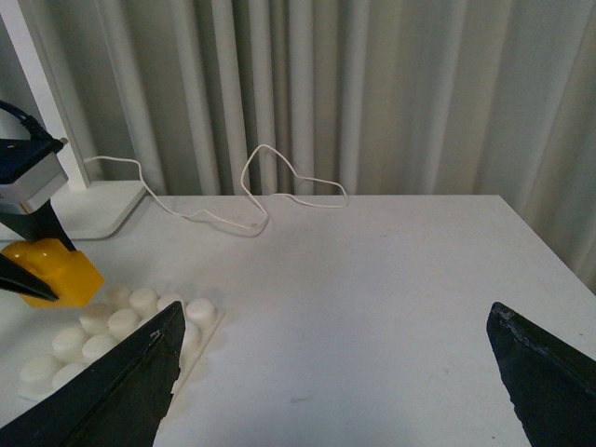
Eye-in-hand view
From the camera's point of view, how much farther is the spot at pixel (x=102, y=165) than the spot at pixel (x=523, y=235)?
13.7 centimeters

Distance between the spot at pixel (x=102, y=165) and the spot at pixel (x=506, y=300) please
63.1 centimeters

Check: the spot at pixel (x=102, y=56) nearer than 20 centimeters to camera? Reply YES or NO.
NO

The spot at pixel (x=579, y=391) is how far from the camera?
7.1 centimeters

